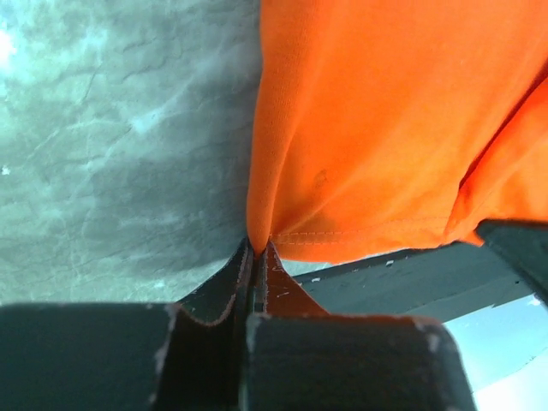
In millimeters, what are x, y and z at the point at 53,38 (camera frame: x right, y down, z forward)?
(-53, -41, 80)

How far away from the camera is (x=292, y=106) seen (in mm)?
110

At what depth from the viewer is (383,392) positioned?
0.095 ft

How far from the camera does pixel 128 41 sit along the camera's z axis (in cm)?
8.6

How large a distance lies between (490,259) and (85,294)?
0.28 metres

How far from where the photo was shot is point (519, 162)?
0.540 feet

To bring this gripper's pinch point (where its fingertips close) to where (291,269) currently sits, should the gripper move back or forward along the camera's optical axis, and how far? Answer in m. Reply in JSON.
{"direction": "forward", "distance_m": 0.026}

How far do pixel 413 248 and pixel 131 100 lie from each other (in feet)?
0.59

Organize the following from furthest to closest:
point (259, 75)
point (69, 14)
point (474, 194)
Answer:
point (474, 194) > point (259, 75) > point (69, 14)

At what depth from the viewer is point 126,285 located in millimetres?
139

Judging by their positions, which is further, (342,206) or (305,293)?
(342,206)

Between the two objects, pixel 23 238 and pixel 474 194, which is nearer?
pixel 23 238

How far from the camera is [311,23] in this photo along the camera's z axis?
96 millimetres

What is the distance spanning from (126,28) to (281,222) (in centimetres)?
8.8

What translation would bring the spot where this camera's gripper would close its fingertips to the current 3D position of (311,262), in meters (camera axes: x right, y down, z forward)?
(0.026, 0.011, 0.029)

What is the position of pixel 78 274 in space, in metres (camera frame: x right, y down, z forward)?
(-0.074, 0.025, 0.126)

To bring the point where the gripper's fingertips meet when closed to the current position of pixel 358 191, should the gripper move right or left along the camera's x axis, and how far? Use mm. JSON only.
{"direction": "right", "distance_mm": 44}

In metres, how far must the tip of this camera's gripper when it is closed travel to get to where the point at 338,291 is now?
0.08

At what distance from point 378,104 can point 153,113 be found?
0.08 metres

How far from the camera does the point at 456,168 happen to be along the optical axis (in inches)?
6.50

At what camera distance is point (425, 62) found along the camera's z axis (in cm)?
12.2

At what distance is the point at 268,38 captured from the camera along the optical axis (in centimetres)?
9.7

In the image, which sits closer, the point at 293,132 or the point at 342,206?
the point at 293,132

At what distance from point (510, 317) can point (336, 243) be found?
1.223ft

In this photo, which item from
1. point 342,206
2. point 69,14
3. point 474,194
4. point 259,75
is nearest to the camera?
point 69,14

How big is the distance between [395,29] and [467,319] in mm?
334

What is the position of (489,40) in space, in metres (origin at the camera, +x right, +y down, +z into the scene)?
(0.083, -0.064, 0.127)
